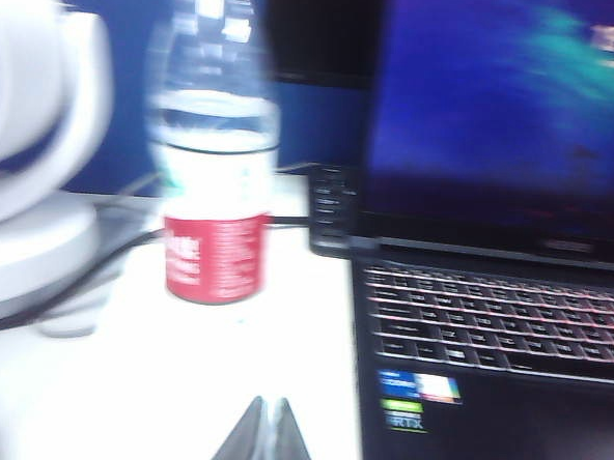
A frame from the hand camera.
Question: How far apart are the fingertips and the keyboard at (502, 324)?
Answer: 0.261 meters.

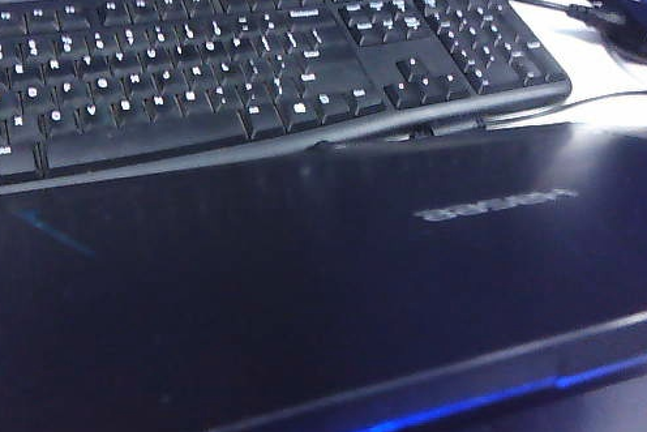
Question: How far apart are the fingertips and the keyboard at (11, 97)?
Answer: 0.282 meters.

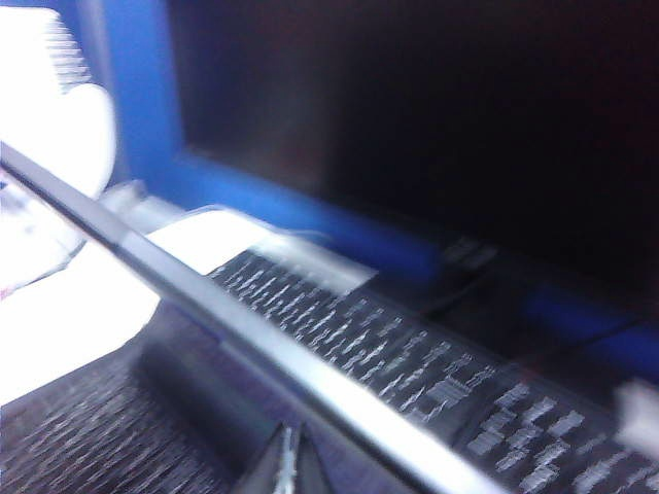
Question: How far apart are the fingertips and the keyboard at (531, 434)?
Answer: 0.287 meters.

